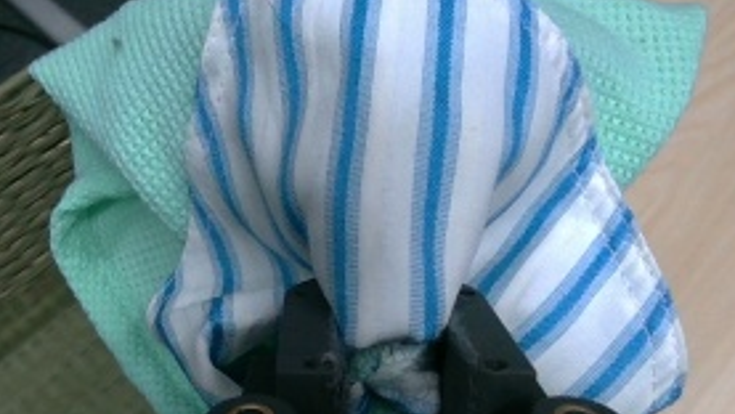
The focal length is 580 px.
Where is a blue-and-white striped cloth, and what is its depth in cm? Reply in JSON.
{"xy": [401, 176], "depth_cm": 8.3}
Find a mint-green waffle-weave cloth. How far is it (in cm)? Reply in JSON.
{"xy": [115, 78], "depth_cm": 10.3}
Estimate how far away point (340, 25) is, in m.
0.082
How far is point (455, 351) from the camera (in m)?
0.083
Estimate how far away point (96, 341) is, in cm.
32.7
